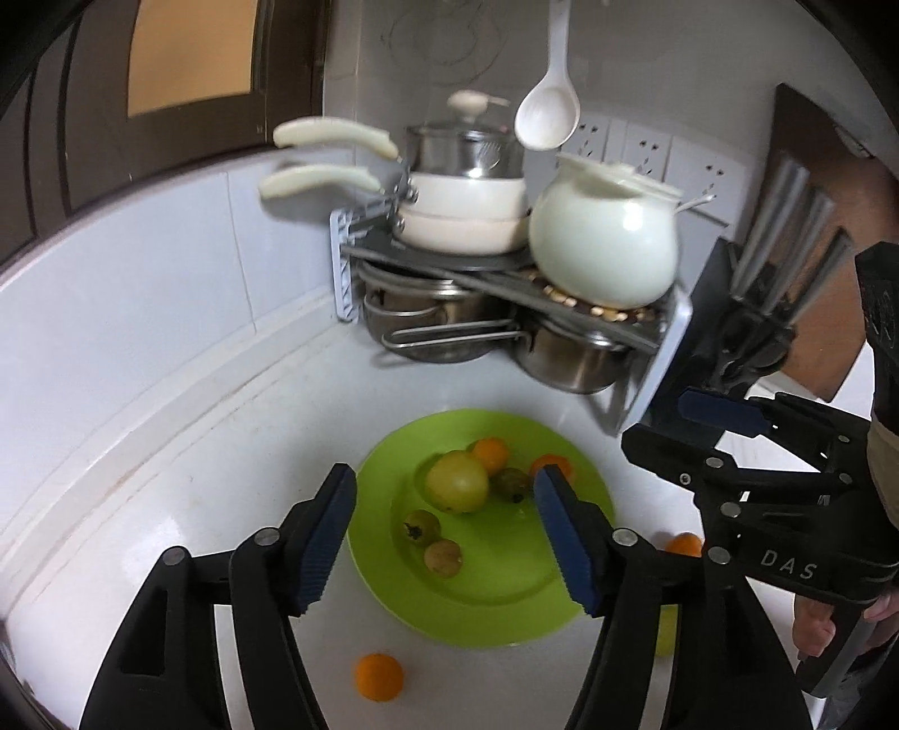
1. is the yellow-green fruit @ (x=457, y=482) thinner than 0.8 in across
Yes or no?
no
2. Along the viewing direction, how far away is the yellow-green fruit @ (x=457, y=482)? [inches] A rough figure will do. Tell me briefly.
The range from the camera to the yellow-green fruit @ (x=457, y=482) is 10 in.
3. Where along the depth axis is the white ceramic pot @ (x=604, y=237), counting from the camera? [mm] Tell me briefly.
The white ceramic pot @ (x=604, y=237) lies at roughly 240 mm from the camera.
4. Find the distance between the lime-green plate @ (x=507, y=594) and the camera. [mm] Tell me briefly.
The range from the camera to the lime-green plate @ (x=507, y=594) is 215 mm.
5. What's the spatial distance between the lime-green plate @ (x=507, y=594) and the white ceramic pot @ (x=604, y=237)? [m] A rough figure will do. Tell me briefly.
From the lime-green plate @ (x=507, y=594) to the white ceramic pot @ (x=604, y=237) it is 0.29 m.
